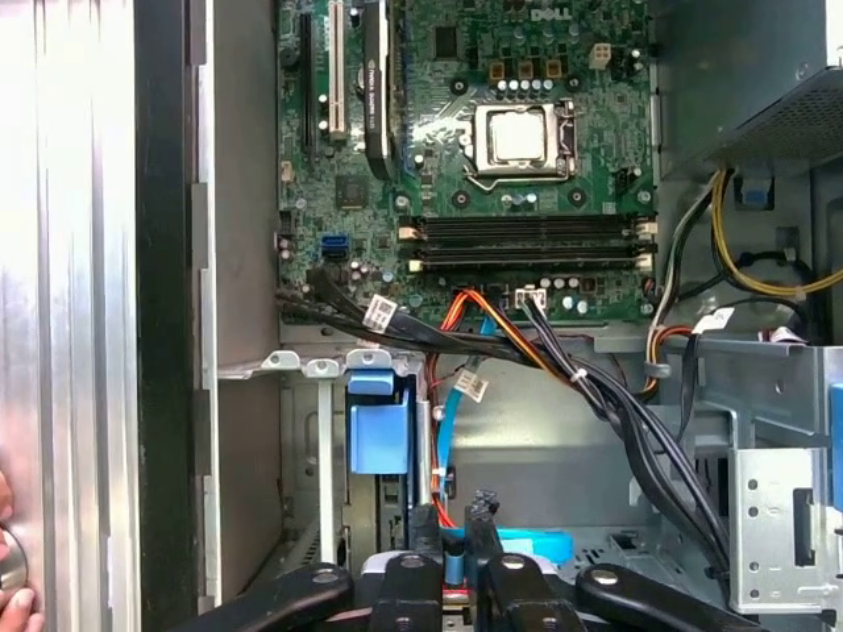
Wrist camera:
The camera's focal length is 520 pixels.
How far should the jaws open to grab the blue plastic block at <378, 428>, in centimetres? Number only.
2.3
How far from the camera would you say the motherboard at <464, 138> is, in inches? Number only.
13.3
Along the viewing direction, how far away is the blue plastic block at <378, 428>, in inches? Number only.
7.8
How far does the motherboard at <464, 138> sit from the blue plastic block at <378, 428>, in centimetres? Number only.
21.6
